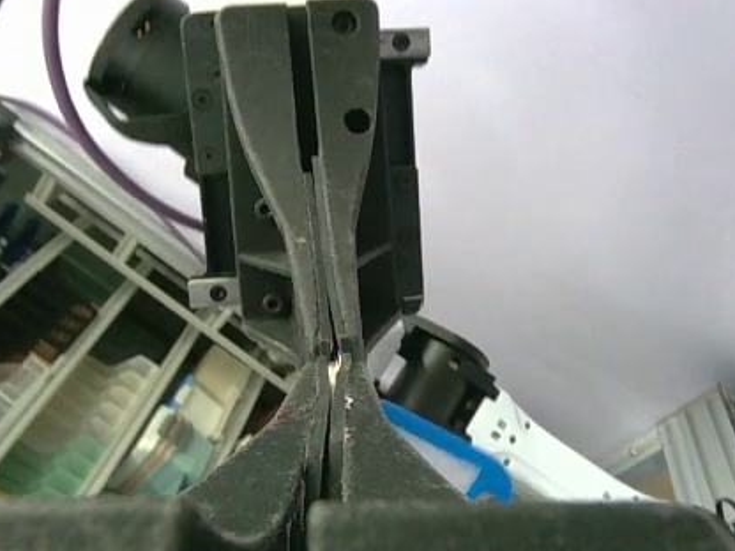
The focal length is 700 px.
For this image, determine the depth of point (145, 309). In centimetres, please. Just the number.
279

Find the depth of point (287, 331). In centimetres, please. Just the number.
21

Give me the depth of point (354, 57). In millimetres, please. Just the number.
207

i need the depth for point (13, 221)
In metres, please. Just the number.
2.74

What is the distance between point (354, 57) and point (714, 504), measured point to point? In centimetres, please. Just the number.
73

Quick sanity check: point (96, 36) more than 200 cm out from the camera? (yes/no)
No.

